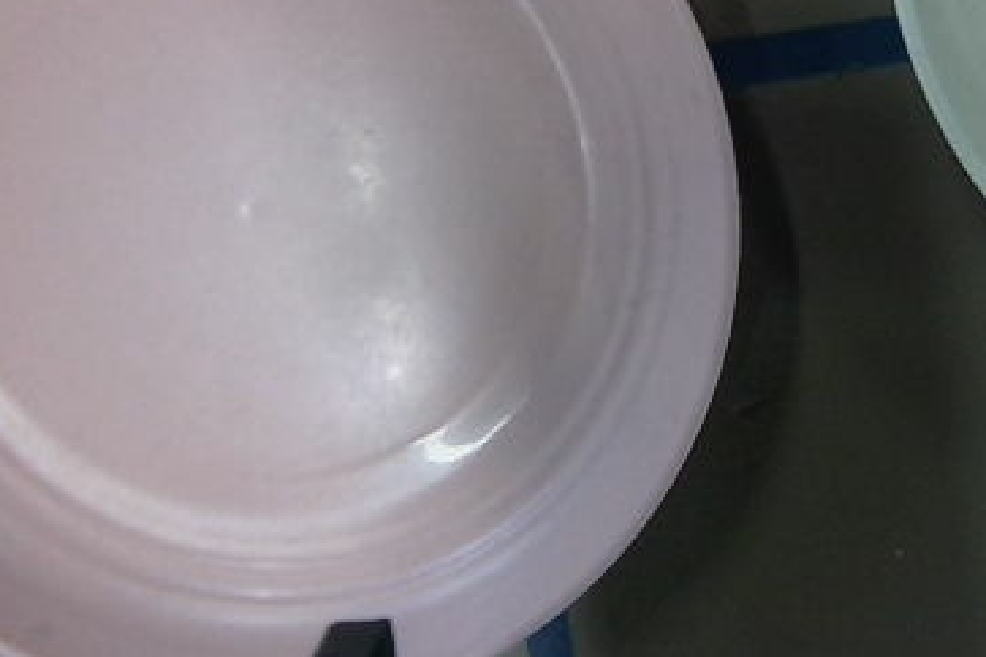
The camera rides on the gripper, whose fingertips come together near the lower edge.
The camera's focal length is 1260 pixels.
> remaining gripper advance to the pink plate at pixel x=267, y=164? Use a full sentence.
The approach depth from the fingertips to the pink plate is about 10.3 cm.
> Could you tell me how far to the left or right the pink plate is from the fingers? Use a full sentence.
Centering the tool tip on the pink plate calls for a sideways translation of 9.7 cm left.
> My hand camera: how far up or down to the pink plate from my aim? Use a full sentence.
In the eye-in-hand camera, the up/down gap between the gripper's aim and the pink plate is 5.1 cm up.
